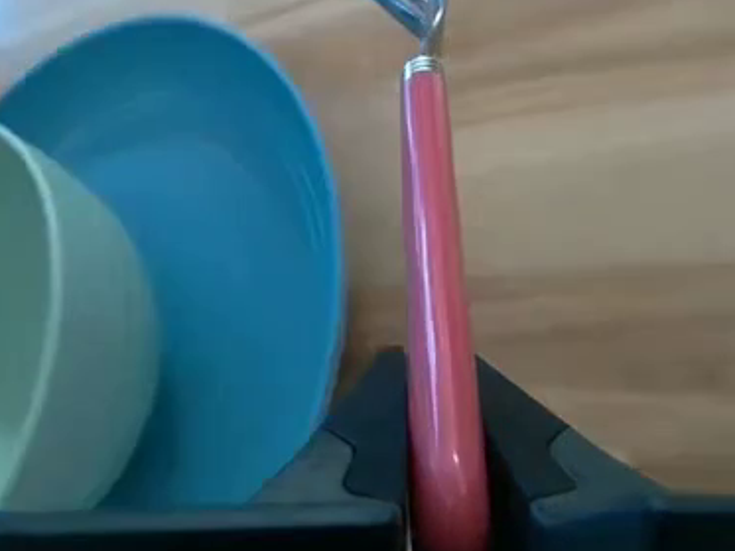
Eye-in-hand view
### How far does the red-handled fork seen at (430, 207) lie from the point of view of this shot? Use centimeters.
roughly 8.6 cm

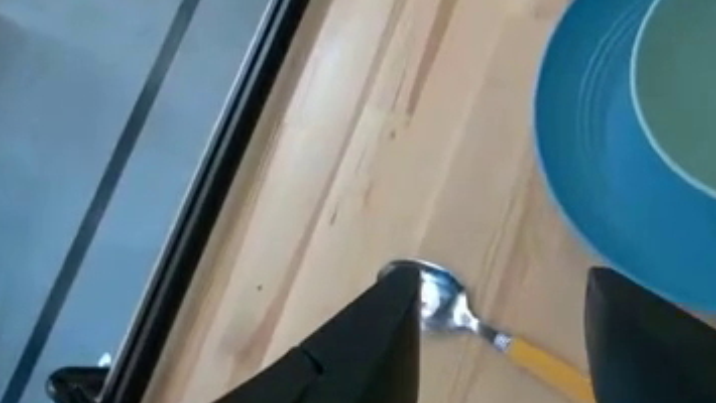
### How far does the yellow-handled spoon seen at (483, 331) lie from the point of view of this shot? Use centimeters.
roughly 40.0 cm

